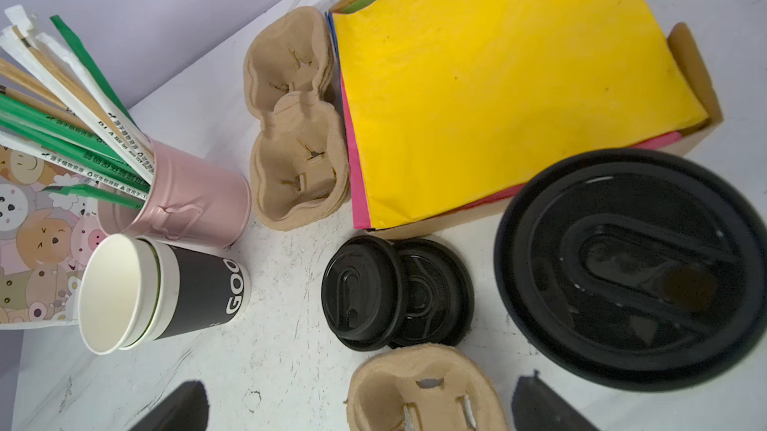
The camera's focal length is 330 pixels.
(1) If the cup and the black lid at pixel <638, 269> were packed in a box in reverse order from how the photo shows them, which side would the cup be on, right or left?
Solution: right
(2) A robot reported the black lid as the more distant object compared with the cup. Was that report accurate?
Solution: no
(3) Which direction, right or left in the image, do you nudge the cup to move it nearer the black lid?
Solution: right
(4) Would cropping away the left half of the photo leave the part of the cardboard box at pixel <683, 45> in it?
Solution: yes
(5) If you set aside whichever of the cup and the black lid is farther from the camera, is the black lid what remains?
Solution: yes
